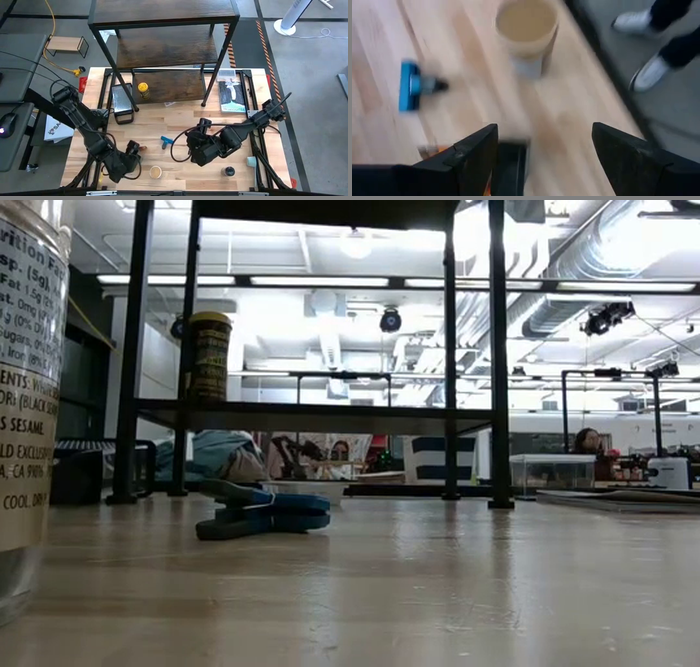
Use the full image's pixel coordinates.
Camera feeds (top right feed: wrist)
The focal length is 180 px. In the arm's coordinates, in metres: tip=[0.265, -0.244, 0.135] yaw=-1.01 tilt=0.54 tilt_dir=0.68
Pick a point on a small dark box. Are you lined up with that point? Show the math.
Small dark box: pixel (510, 165)
Going straight down, the gripper lands at: (541, 132)
Error right in the picture ≈ -0.029 m
Error up in the picture ≈ -0.031 m
Picture right, in the arm's axes = (cos(yaw), sin(yaw)) = (cos(-1.01), sin(-1.01)) = (0.532, -0.847)
Picture up, in the arm's axes = (-sin(yaw), cos(yaw)) = (0.847, 0.532)
Move = error right × picture right + error up × picture up = -0.029 × (0.532, -0.847) + (-0.031) × (0.847, 0.532) = (-0.042, 0.008) m
New position = tip + move = (0.265, -0.244) + (-0.042, 0.008) = (0.223, -0.236) m
Distance to move = √((-0.042)² + 0.008²) = 0.043 m
Lined up (within 0.02 m)? 0.043 ≥ 0.02, so no
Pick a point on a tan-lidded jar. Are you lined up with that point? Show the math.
Tan-lidded jar: pixel (526, 24)
Going straight down, the gripper lands at: (541, 132)
Error right in the picture ≈ -0.013 m
Error up in the picture ≈ 0.091 m
Picture right, in the arm's axes = (cos(yaw), sin(yaw)) = (cos(-1.01), sin(-1.01)) = (0.532, -0.847)
Picture up, in the arm's axes = (-sin(yaw), cos(yaw)) = (0.847, 0.532)
Move = error right × picture right + error up × picture up = -0.013 × (0.532, -0.847) + 0.091 × (0.847, 0.532) = (0.070, 0.059) m
New position = tip + move = (0.265, -0.244) + (0.070, 0.059) = (0.335, -0.185) m
Distance to move = √(0.070² + 0.059²) = 0.092 m
Lined up (within 0.02 m)? 0.092 ≥ 0.02, so no
